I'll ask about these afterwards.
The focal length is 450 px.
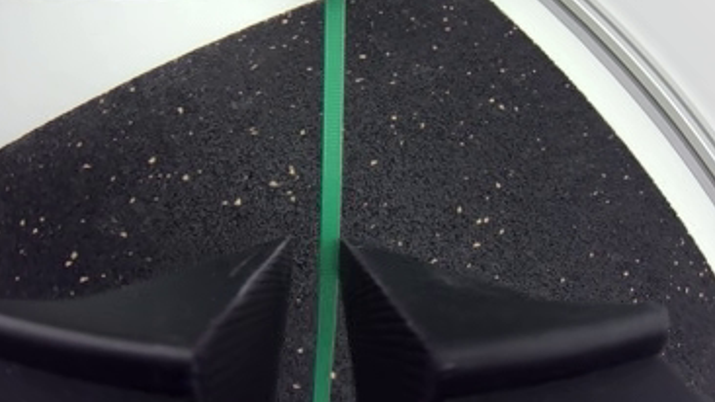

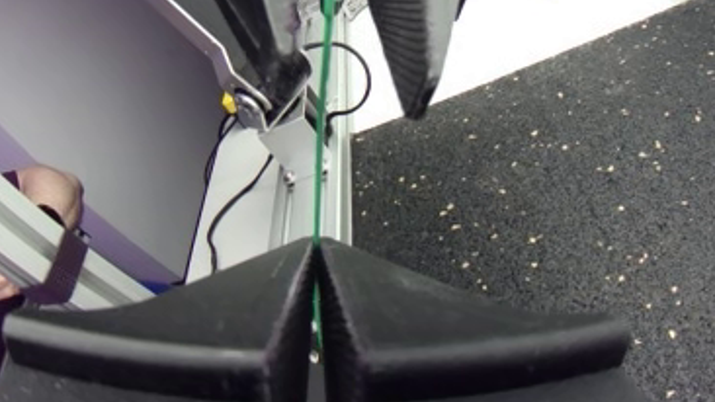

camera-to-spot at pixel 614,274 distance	0.283 meters.
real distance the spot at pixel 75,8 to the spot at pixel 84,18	0.061 meters.
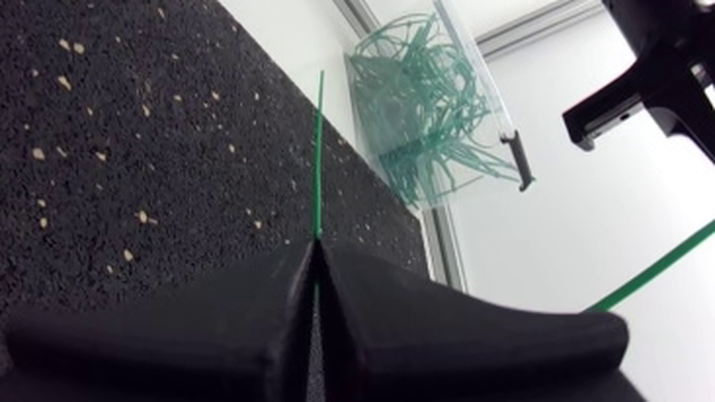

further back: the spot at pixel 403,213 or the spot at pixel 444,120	The spot at pixel 403,213.
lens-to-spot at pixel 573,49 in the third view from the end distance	0.461 meters.
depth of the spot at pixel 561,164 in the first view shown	0.383 meters.
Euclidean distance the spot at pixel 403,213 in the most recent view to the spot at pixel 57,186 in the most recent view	0.461 meters.
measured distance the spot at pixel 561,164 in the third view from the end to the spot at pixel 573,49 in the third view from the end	0.175 meters.
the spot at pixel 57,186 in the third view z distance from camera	0.145 meters.
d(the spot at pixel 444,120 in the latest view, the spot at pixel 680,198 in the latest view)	0.427 meters.
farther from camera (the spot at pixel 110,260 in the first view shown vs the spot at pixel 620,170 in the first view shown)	The spot at pixel 620,170 in the first view shown.
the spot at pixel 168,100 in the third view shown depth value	0.223 meters.
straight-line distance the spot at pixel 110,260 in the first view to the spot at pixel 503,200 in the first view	0.324 meters.
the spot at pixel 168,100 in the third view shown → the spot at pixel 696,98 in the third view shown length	0.269 meters.
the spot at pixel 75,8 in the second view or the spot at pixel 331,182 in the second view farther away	The spot at pixel 75,8 in the second view.
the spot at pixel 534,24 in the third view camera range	0.780 meters.
